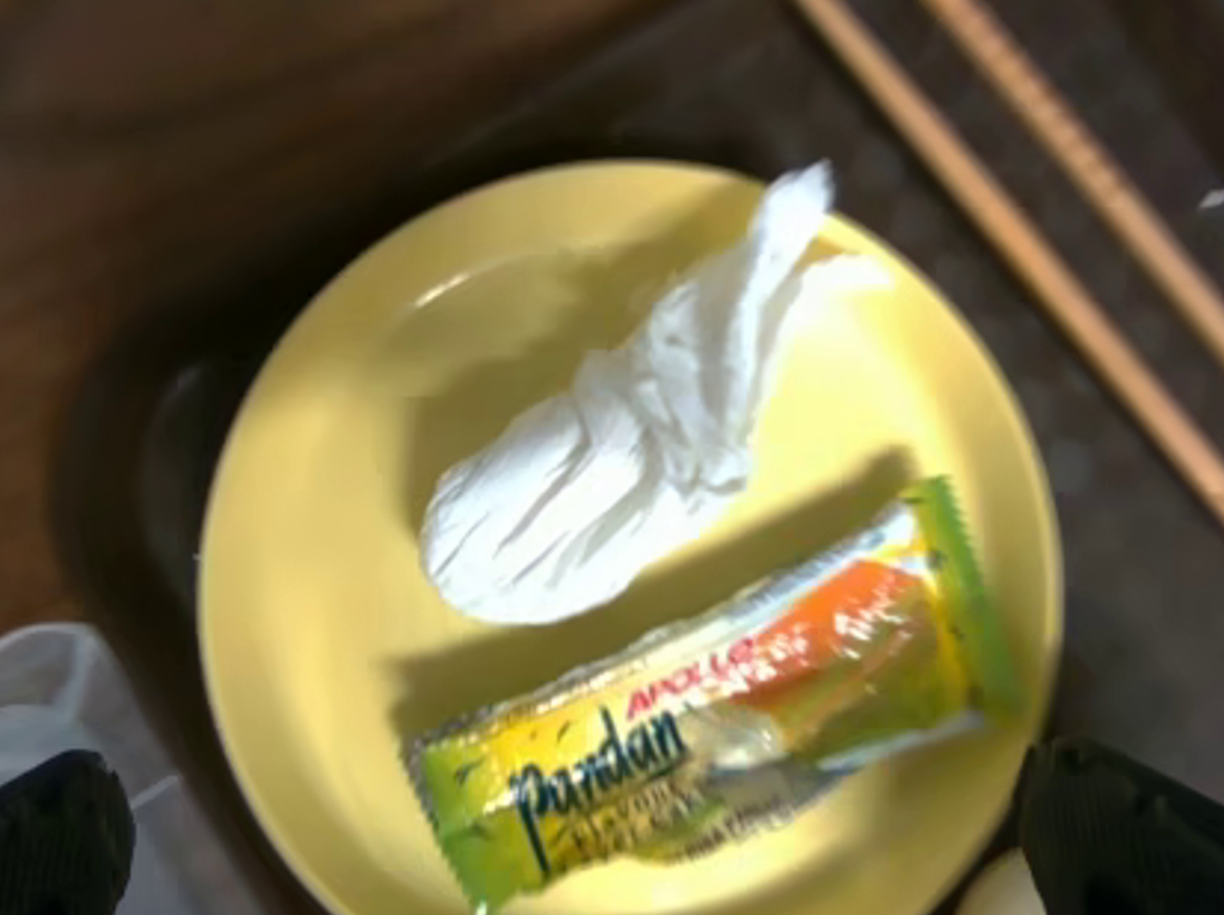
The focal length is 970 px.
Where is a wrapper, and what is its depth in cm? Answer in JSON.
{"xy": [665, 753], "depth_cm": 21.7}
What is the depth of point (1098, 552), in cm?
23.3
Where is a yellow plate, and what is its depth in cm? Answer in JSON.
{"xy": [448, 333], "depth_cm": 21.9}
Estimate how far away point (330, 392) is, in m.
0.21
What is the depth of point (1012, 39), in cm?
24.0
